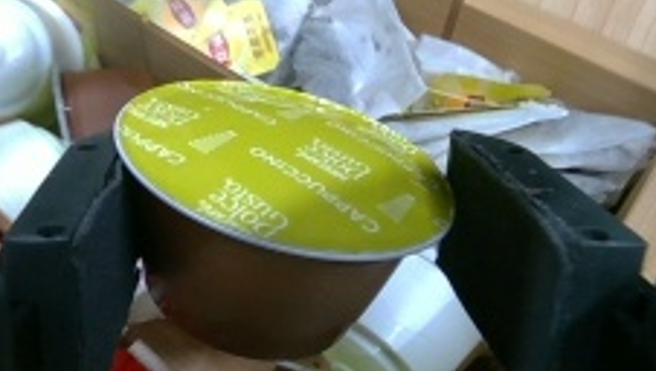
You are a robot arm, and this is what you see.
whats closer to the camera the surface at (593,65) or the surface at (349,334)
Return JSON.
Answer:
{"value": "surface at (349,334)"}
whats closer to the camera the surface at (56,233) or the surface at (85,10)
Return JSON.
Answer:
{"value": "surface at (56,233)"}
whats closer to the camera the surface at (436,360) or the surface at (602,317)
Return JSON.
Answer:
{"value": "surface at (602,317)"}
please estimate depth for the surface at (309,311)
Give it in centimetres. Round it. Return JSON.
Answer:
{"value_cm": 8}
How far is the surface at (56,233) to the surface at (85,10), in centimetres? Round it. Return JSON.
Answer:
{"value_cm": 15}
